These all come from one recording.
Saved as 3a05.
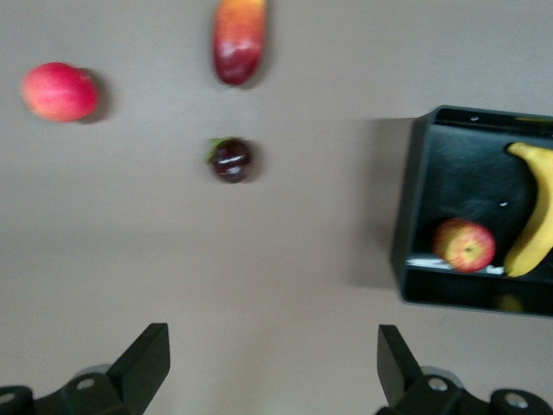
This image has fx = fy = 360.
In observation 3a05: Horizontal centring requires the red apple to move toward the left.
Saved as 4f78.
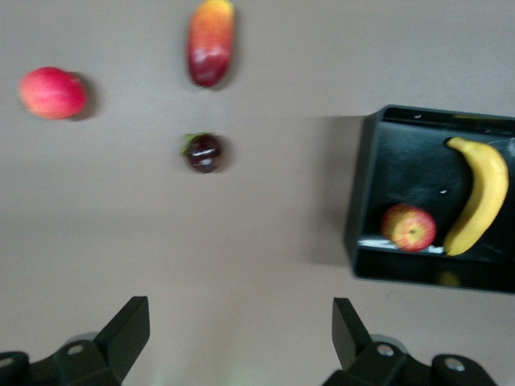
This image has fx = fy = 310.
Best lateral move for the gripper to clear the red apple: left.
